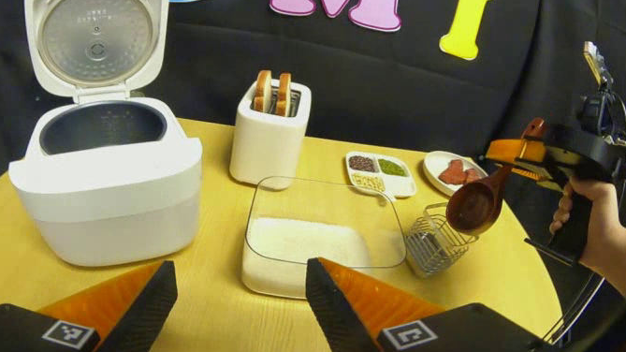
Q1. What depth does the camera see the spot at (162,146) at, in m?
A1. 0.285 metres.

Q2. What depth does the camera see the spot at (37,227) at, in m?
A2. 0.225 metres.

Q3. What depth does the camera see the spot at (5,131) at, in m?
A3. 0.558 metres.

Q4. What depth does the camera see the spot at (48,238) at, in m?
A4. 0.239 metres.

Q5. What depth does the camera see the spot at (60,23) at, in m?
A5. 0.272 metres.

